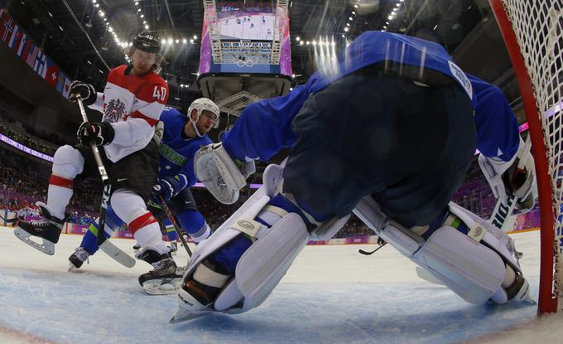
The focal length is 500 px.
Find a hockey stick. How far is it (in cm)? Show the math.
Location: (103, 205)
Endpoints: (79, 96), (118, 262)
Apparent size = √((118 − 79)² + (262 − 96)²) = 171 px
Real size ≈ 119.2 cm
Distance from the camera = focal length × real size / apparent size = 500 × 119.2 / 171 = 348.5 cm
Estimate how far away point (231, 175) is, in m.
2.10
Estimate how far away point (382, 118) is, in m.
1.75
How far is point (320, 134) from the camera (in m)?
1.81
